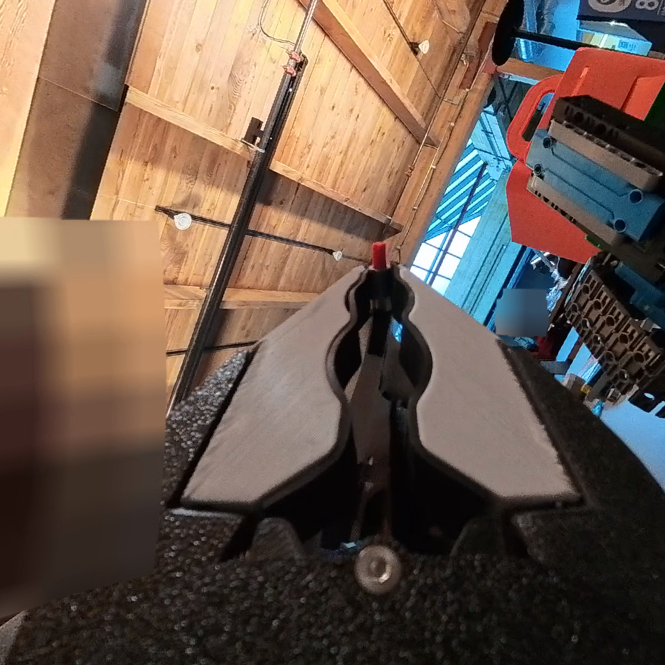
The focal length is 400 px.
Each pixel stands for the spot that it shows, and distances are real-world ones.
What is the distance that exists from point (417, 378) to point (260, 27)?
142.79 inches

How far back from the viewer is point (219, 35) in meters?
2.739

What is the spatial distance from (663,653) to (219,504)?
6.0cm

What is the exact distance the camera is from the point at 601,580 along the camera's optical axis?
0.168 ft

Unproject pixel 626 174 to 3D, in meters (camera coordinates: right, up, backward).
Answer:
(0.143, 0.077, -0.173)

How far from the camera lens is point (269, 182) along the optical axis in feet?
12.145

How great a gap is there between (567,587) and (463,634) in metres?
0.014

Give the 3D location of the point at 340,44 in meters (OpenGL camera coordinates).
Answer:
(0.103, 2.553, -3.439)

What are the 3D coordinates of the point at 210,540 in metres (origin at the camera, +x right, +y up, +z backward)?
(-0.017, -0.030, -0.063)

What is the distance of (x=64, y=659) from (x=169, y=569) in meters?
0.012

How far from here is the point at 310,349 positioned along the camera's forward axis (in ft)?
0.316

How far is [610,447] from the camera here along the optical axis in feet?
0.219

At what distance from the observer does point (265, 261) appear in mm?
4230

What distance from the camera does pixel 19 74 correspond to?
1.700m

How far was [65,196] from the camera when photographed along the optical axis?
1.794 metres

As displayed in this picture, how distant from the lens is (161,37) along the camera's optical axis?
2.508 m
